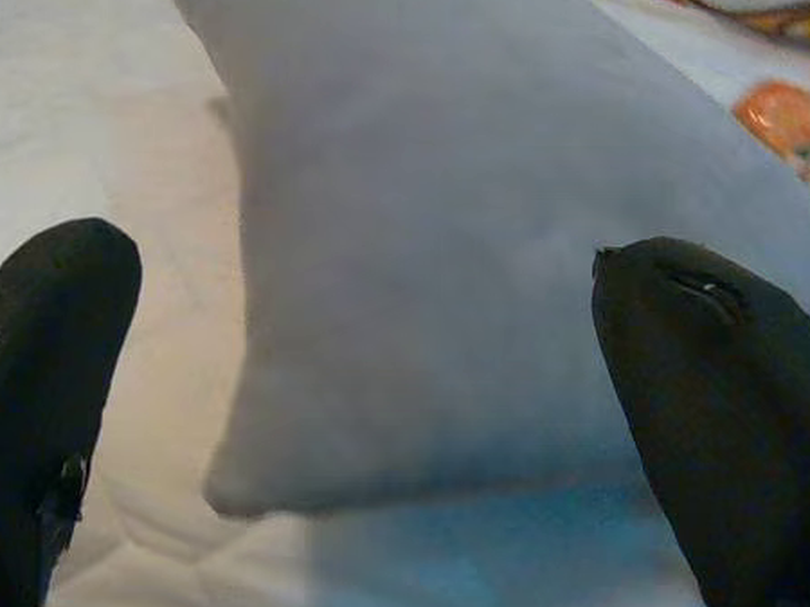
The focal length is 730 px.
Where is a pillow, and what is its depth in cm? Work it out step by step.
Location: (454, 130)
Endpoints: (242, 224), (806, 191)
Size in pixels = √((806 − 242)² + (224 − 191)²) = 565 px
Actual size ≈ 21.6 cm
Distance from the camera = focal length × actual size ÷ size in pixels = 730 × 21.6 ÷ 565 = 27.9 cm
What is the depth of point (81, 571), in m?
0.347
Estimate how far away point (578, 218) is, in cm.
24.3
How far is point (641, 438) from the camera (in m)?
0.087
